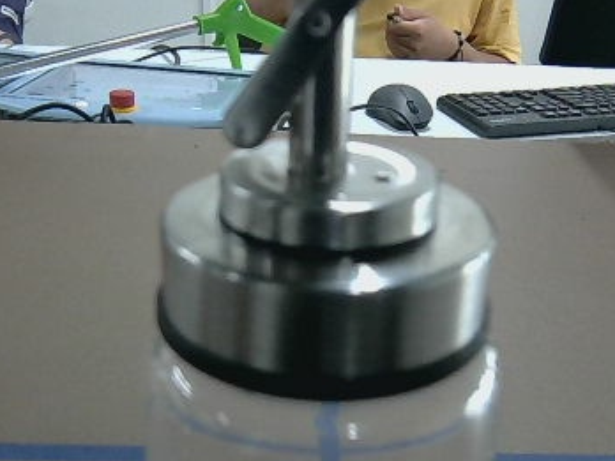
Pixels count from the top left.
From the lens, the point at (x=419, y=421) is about 0.159 meters away.
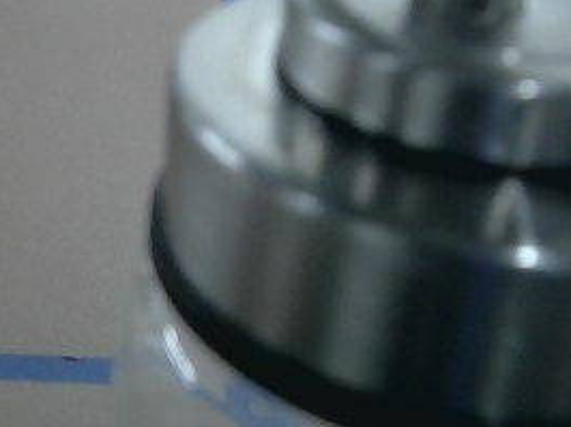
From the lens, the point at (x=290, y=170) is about 0.131 meters away.
